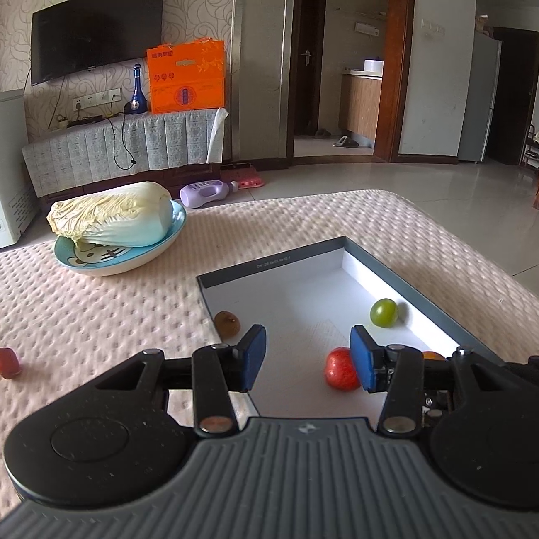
Operator: If the red fruit at (x=340, y=373) got shoved toward the cabbage, would it move to the right from the camera's view?
Robot: no
Operator: Suppose a laser rangefinder on the camera measures both. Which reflection returns sooner, the red fruit at (x=340, y=373) or the cabbage?
Robot: the red fruit
Operator: If the robot must push one through a tight opening, which is the riskier choice, the green fruit at (x=384, y=313) or the cabbage?
Robot: the cabbage
Operator: If the wrist turned the camera away from the green fruit at (x=384, y=313), would it be turning right or left?
Robot: left
Operator: Is a small cleared corner of the counter enough for the cabbage if it's enough for the green fruit at (x=384, y=313)?
Robot: no
Operator: Turn the image a quarter turn counterclockwise. Which of the red fruit at (x=340, y=373) or the cabbage would then be further right?
Robot: the red fruit
